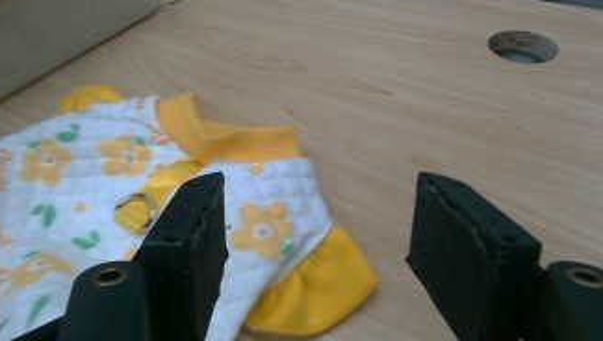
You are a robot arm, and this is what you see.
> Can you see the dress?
yes
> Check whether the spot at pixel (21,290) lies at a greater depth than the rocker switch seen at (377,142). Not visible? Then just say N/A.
N/A
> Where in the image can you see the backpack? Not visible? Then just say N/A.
N/A
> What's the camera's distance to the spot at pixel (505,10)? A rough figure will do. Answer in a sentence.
Seen from the camera, the spot at pixel (505,10) lies at a depth of 36 centimetres.
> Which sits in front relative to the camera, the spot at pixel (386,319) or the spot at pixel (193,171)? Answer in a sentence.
Between the spot at pixel (386,319) and the spot at pixel (193,171), the one more in the foreground is the spot at pixel (386,319).
